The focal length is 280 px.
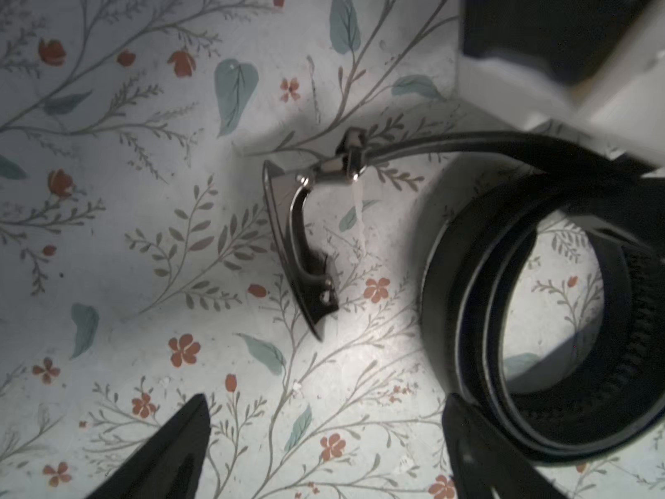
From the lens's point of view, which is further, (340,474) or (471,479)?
(340,474)

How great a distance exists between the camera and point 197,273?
0.138 meters

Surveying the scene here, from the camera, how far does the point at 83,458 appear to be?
144mm

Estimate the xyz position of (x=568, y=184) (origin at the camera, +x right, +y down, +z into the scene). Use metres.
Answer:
(0.101, -0.026, 0.123)

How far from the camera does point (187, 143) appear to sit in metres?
0.130

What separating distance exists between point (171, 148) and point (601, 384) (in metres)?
0.250

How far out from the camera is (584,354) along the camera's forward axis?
0.167m

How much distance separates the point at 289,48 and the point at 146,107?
0.071m

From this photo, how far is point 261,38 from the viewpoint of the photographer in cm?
12.8

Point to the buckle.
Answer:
(306, 264)

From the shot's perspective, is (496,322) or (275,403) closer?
(496,322)

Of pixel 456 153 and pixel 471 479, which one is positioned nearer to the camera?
pixel 471 479

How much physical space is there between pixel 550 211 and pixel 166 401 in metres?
0.202

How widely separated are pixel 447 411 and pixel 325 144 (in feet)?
0.376

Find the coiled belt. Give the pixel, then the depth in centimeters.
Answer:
(461, 302), 12.2 centimeters

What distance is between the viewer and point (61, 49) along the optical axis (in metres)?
0.120

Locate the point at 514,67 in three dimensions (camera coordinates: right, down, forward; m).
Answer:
(0.043, -0.040, 0.068)

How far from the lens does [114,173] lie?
128 millimetres

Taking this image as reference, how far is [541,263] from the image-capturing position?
15.7cm
